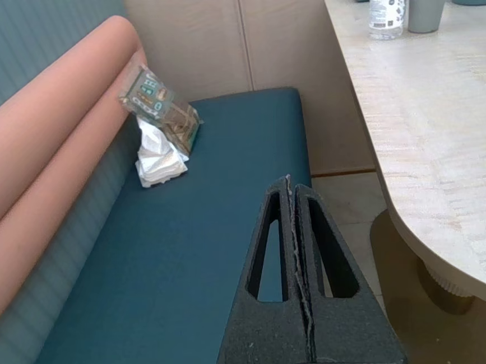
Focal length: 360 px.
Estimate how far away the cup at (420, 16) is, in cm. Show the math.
Real span: about 6.3 cm
Opposite edges: (408, 16), (440, 16)
Span in pixels = 440 - 408 = 32 px
Depth = focal length * real span / span in pixels = 360 * 6.3 / 32 = 70.9 cm
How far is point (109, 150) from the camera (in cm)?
101.2
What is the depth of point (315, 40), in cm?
135.8
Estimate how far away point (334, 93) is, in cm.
149.5
